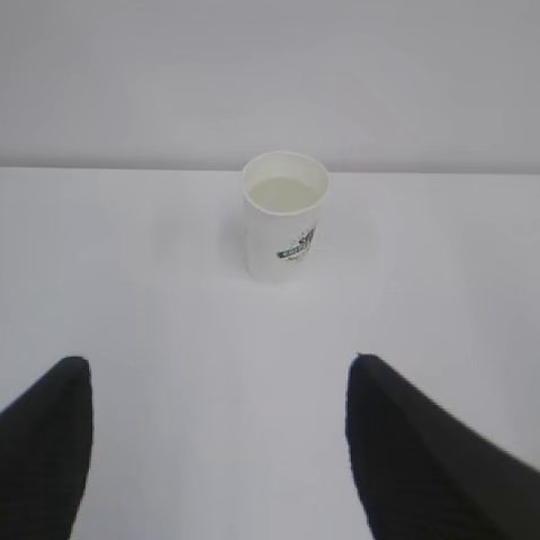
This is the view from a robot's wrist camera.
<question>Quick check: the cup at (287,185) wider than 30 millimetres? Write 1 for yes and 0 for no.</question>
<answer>1</answer>
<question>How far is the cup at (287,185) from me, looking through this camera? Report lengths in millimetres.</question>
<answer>527 millimetres</answer>
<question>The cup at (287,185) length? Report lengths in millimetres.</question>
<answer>126 millimetres</answer>
